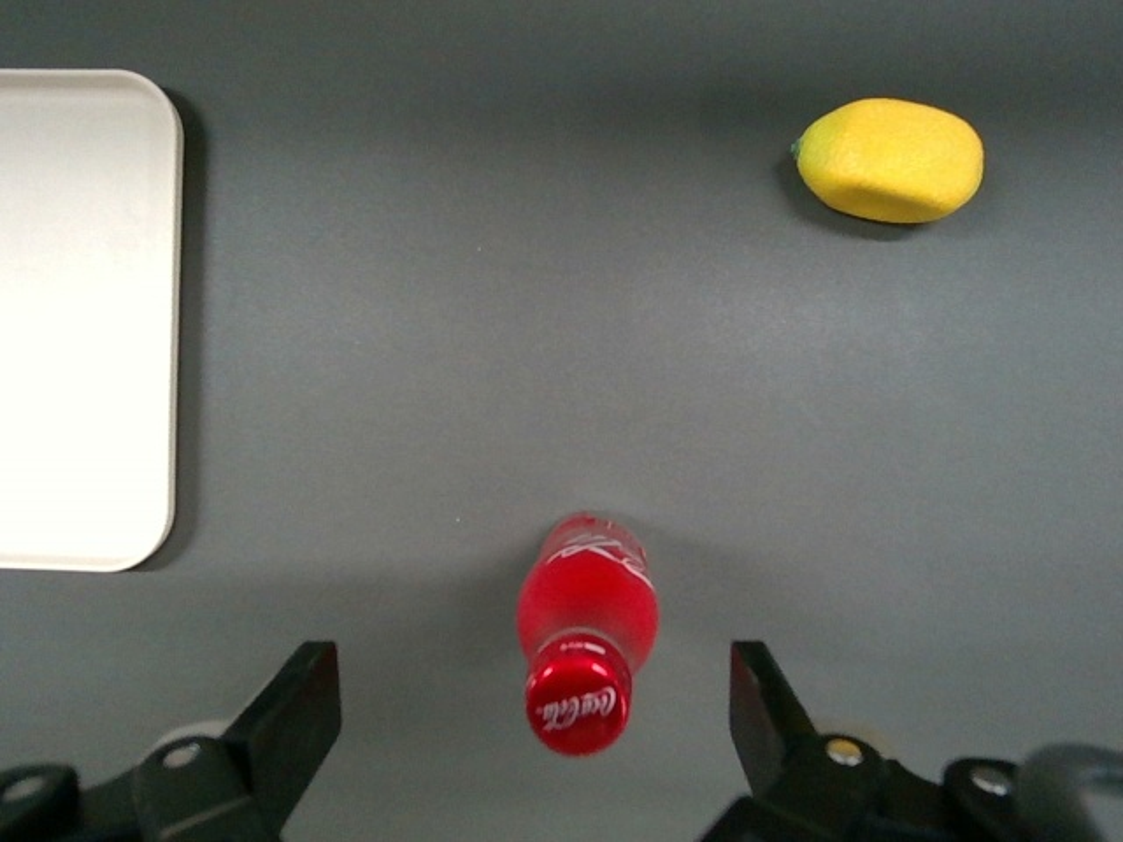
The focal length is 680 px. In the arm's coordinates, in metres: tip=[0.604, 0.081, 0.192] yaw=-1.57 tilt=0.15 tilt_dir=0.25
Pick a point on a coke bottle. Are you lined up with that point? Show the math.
Coke bottle: at (586, 632)
Spot straight below the gripper: (549, 586)
Error right in the picture: about 0.013 m
Error up in the picture: about -0.002 m
Picture right, in the arm's axes = (cos(yaw), sin(yaw)) = (cos(-1.57), sin(-1.57)) = (0.001, -1.000)
Picture up, in the arm's axes = (-sin(yaw), cos(yaw)) = (1.000, 0.001)
Move = error right * picture right + error up * picture up = 0.013 * (0.001, -1.000) + (-0.002) * (1.000, 0.001) = (-0.002, -0.013) m
New position = tip + move = (0.604, 0.081) + (-0.002, -0.013) = (0.602, 0.068) m
Distance to move = sqrt((-0.002)^2 + (-0.013)^2) = 0.013 m
Lined up (within 0.02 m)? 0.013 < 0.02, so yes
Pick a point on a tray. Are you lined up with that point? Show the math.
Tray: at (71, 314)
Spot straight below the gripper: (549, 586)
Error right in the picture: about -0.270 m
Error up in the picture: about 0.120 m
Picture right, in the arm's axes = (cos(yaw), sin(yaw)) = (cos(-1.57), sin(-1.57)) = (0.001, -1.000)
Picture up, in the arm's axes = (-sin(yaw), cos(yaw)) = (1.000, 0.001)
Move = error right * picture right + error up * picture up = -0.270 * (0.001, -1.000) + 0.120 * (1.000, 0.001) = (0.120, 0.270) m
New position = tip + move = (0.604, 0.081) + (0.120, 0.270) = (0.724, 0.351) m
Distance to move = sqrt(0.120^2 + 0.270^2) = 0.295 m
Lined up (within 0.02 m)? 0.295 >= 0.02, so no
